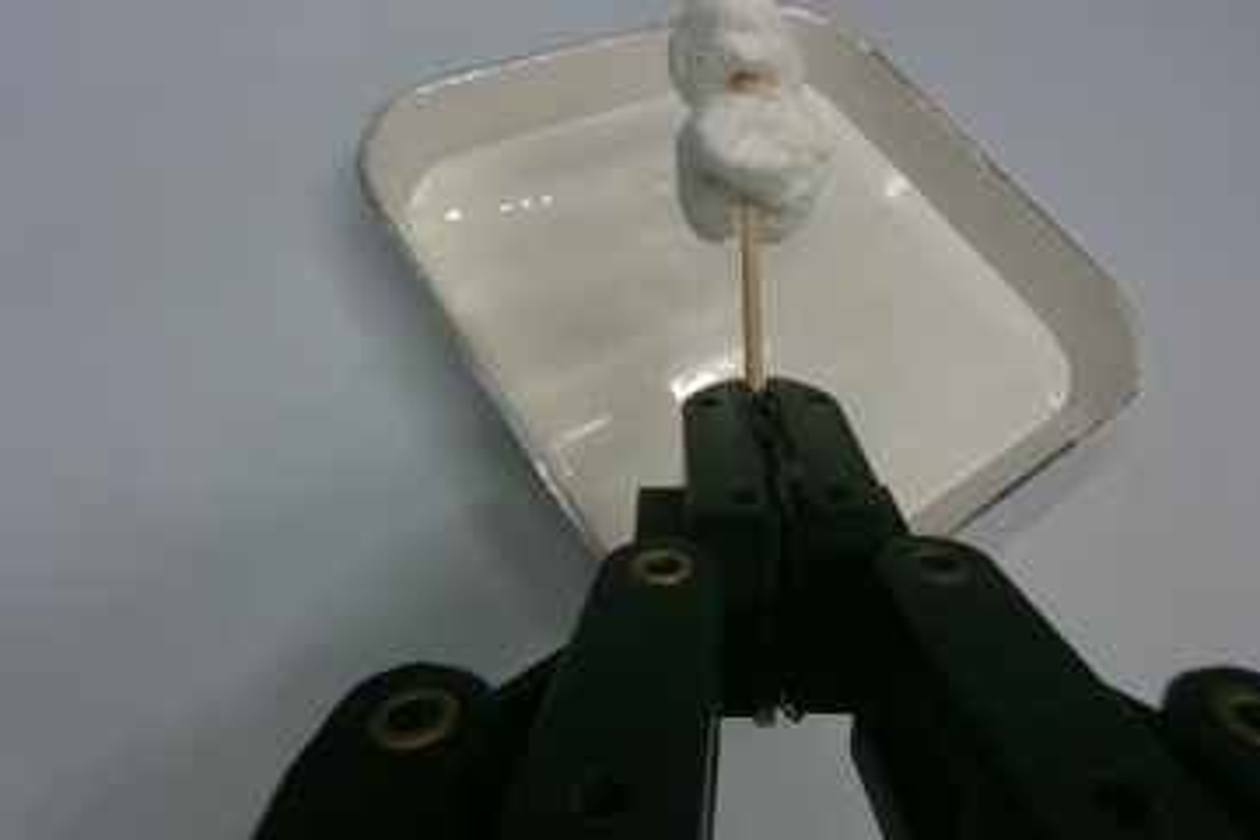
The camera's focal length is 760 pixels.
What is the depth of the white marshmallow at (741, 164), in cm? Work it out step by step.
Actual size: about 1.8 cm
Endpoints: (680, 164), (824, 164)
Size in pixels = 824 - 680 = 144 px
Depth = focal length * actual size / size in pixels = 760 * 1.8 / 144 = 9.5 cm
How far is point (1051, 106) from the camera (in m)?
0.261
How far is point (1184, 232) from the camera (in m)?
0.242
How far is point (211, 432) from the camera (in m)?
0.148
